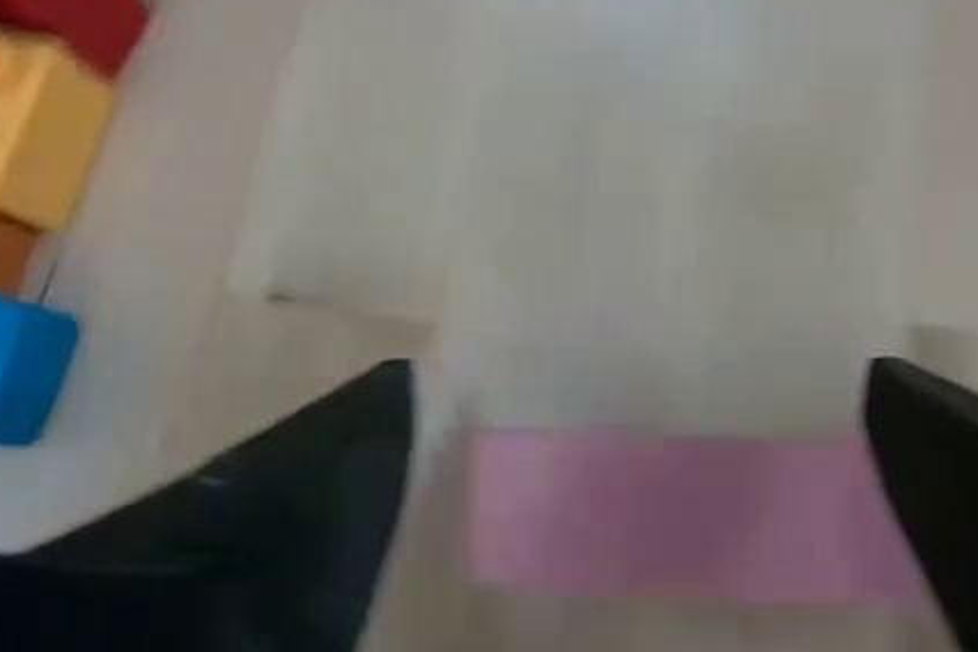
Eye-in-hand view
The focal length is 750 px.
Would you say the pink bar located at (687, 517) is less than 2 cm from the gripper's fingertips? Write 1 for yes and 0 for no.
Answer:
0
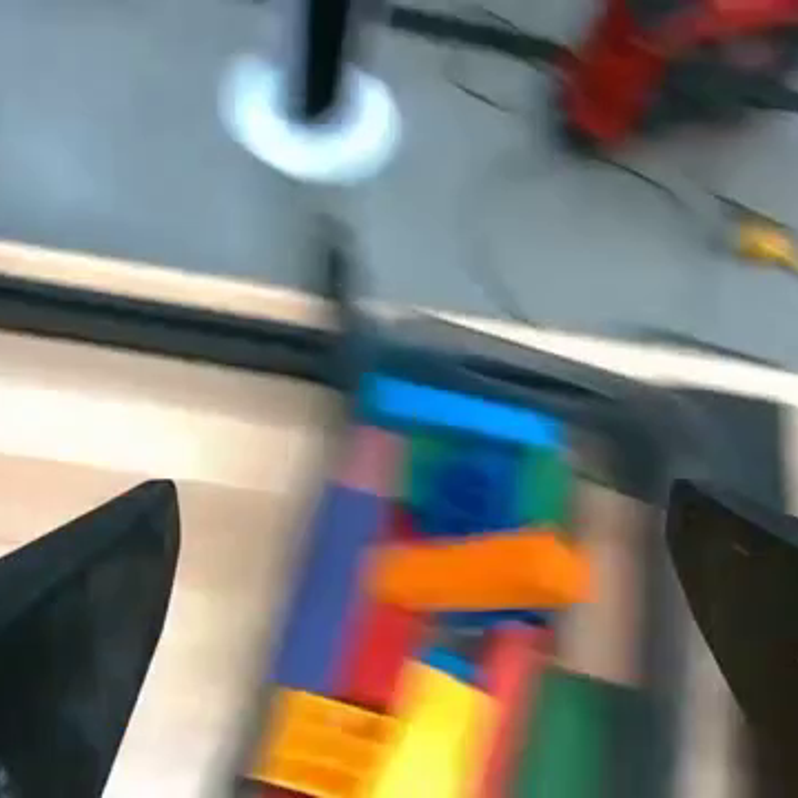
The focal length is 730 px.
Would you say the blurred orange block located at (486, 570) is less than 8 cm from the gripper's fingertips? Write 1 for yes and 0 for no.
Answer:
0
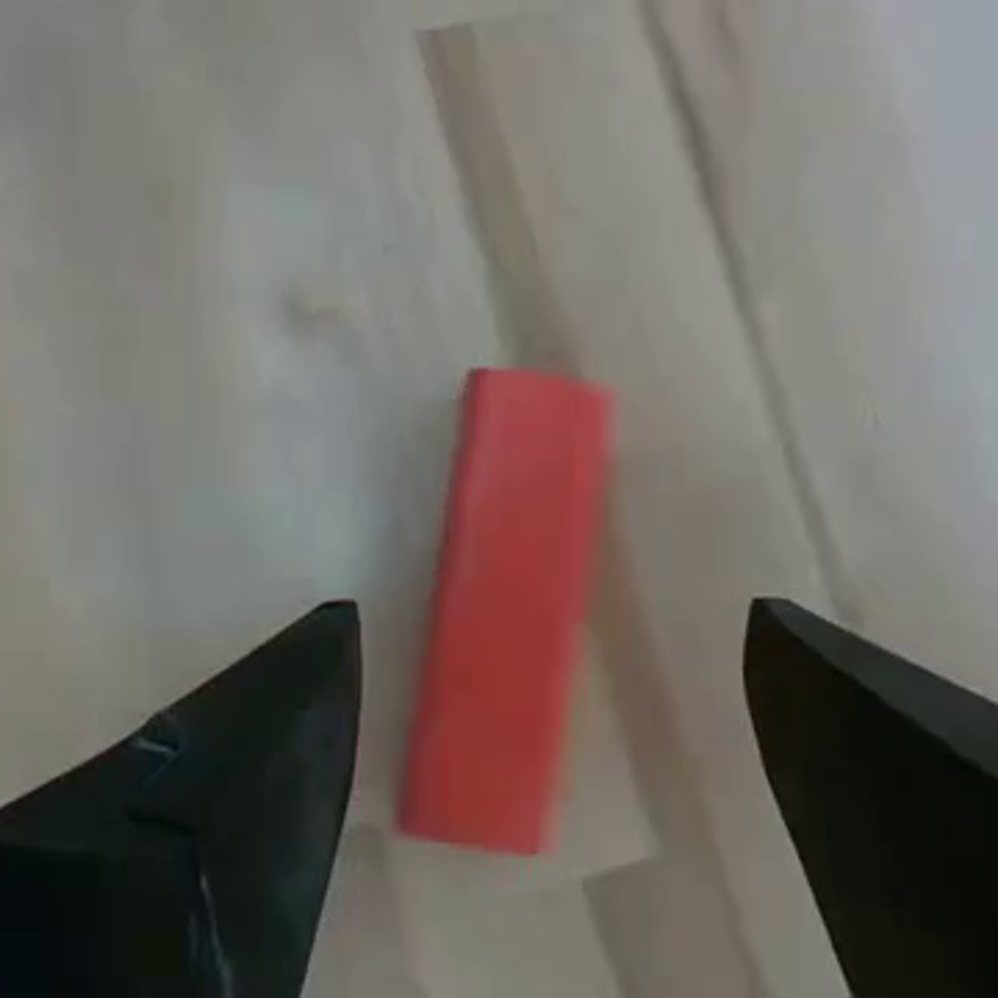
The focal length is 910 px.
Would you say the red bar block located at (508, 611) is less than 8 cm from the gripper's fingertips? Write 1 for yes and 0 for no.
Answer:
1
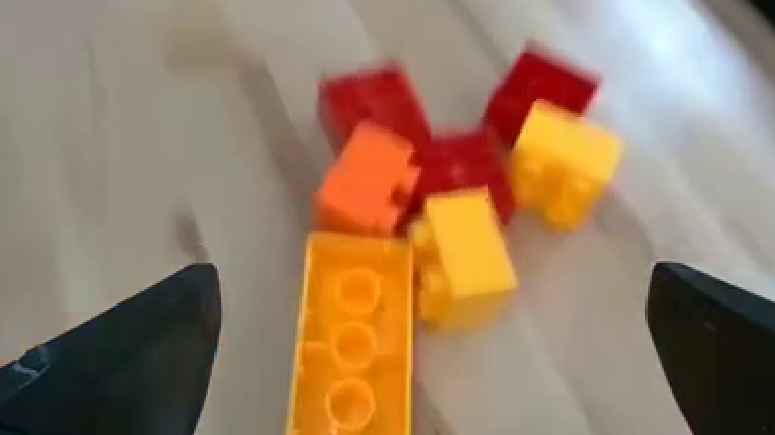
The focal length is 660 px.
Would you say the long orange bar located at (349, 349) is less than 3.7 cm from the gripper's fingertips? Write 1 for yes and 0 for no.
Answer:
0
